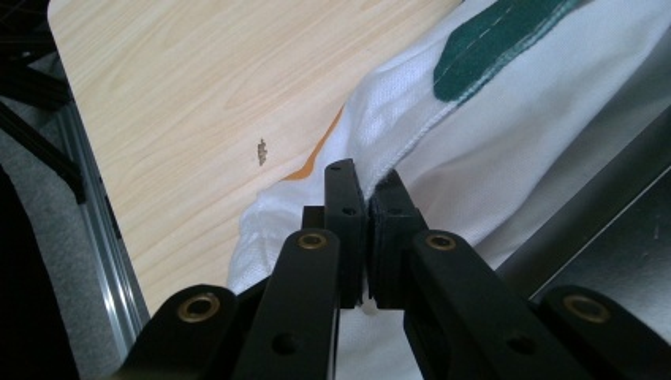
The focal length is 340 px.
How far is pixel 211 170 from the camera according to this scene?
21.2 cm

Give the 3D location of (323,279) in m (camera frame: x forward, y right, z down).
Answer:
(0.064, -0.002, 0.017)

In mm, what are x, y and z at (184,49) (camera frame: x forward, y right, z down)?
(229, -101, -94)

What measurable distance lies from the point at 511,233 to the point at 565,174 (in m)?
0.03

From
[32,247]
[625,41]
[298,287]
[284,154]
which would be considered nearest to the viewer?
[298,287]

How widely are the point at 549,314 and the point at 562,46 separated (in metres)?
0.14

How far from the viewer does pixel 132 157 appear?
0.753 ft

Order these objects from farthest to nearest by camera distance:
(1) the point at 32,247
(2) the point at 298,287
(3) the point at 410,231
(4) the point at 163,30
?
(1) the point at 32,247 → (4) the point at 163,30 → (3) the point at 410,231 → (2) the point at 298,287

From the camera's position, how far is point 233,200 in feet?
0.67

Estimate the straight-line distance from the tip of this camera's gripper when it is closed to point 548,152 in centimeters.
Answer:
8.7

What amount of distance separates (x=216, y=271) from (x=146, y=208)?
66 mm

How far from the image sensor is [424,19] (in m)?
0.19

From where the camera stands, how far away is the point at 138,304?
930mm

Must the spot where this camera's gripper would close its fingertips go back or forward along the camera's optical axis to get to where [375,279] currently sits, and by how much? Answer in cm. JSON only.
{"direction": "back", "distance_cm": 2.5}

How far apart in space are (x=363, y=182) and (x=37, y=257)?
3.645 feet

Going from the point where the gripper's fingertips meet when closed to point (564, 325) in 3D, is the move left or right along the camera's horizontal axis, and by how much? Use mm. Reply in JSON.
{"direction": "right", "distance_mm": 28}

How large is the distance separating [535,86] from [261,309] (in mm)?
154

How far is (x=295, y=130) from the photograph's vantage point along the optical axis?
0.20m

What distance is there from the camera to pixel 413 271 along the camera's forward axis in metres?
0.07

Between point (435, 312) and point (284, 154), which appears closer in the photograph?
point (435, 312)

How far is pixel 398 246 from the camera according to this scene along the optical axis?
0.274ft

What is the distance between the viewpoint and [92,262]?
98.8 cm

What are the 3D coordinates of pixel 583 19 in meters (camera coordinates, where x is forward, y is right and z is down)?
(0.150, 0.109, -0.075)

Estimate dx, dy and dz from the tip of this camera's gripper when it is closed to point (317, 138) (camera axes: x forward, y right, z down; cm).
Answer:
(8.4, -2.0, -3.1)

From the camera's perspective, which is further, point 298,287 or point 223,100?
point 223,100

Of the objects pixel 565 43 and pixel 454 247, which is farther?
pixel 565 43

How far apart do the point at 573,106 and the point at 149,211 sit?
0.785ft
